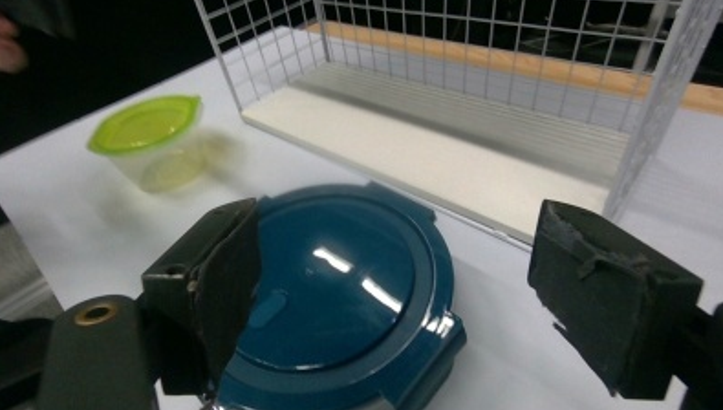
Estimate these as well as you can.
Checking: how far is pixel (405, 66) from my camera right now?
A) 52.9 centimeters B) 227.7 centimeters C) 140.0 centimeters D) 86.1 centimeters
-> A
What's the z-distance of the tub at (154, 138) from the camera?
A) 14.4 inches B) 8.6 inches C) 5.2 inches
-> A
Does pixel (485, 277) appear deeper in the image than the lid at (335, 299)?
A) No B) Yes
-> B
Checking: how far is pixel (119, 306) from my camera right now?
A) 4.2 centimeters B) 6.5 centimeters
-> B
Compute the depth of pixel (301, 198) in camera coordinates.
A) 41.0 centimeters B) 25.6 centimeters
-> B
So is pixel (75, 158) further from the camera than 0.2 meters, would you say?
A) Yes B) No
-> A
